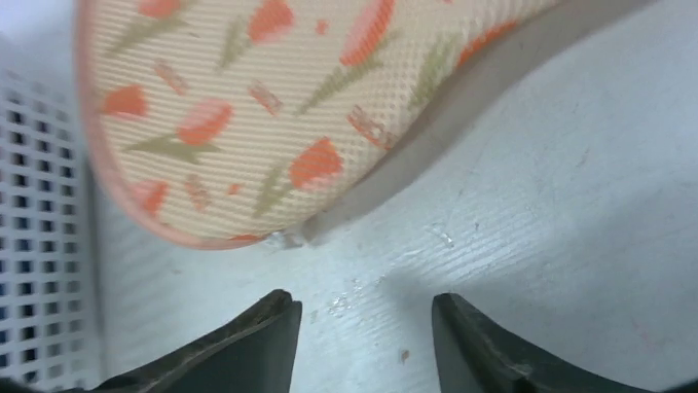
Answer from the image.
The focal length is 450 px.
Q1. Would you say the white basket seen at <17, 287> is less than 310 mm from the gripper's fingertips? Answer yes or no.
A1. Yes.

